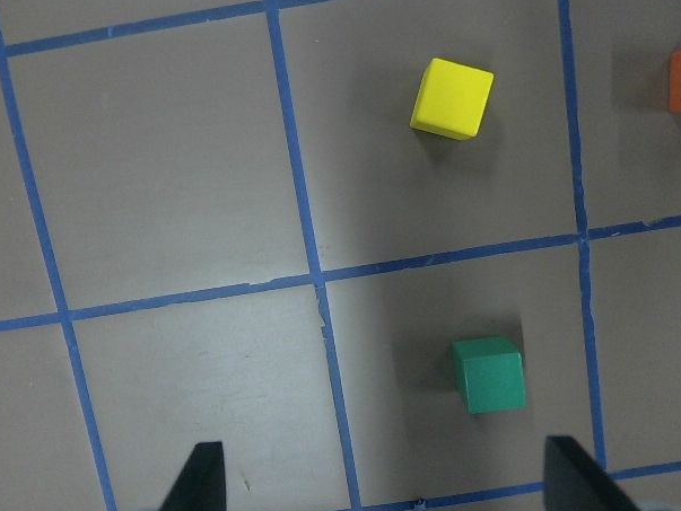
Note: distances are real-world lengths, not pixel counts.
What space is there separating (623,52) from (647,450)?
36.9 centimetres

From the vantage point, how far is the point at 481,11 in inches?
17.54

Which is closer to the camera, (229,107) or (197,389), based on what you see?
(229,107)

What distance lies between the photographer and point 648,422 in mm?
496

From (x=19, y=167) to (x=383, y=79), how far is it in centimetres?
33.2

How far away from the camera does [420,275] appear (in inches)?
18.83

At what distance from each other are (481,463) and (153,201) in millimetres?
395

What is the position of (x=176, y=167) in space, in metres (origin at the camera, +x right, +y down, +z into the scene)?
(-0.146, -0.078, 0.467)

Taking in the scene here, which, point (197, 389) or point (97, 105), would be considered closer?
point (97, 105)

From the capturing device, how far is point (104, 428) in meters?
0.50

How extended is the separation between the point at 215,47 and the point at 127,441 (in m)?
0.38

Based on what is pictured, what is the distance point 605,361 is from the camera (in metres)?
0.49

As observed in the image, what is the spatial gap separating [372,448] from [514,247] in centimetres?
23.3

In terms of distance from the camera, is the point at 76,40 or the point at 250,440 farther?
the point at 250,440

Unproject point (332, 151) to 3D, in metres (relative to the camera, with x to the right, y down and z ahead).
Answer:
(-0.007, -0.092, 0.463)

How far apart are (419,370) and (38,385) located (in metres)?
0.36

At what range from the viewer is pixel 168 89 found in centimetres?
45.7

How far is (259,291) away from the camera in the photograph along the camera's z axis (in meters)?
0.48

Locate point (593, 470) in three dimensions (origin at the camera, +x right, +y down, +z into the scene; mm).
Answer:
(59, 51, 122)

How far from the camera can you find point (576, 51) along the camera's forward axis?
44.9 centimetres

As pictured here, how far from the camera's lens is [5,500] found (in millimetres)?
514
